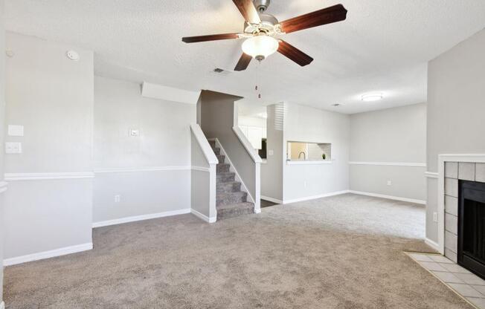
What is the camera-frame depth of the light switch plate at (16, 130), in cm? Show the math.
Opposite edges: (7, 130), (23, 130)
True size across the line of sight ≈ 16.5 cm
Size in pixels = 23 − 7 = 16 px
Focal length ≈ 220 px
Depth = focal length × true size / size in pixels = 220 × 16.5 / 16 = 226.9 cm
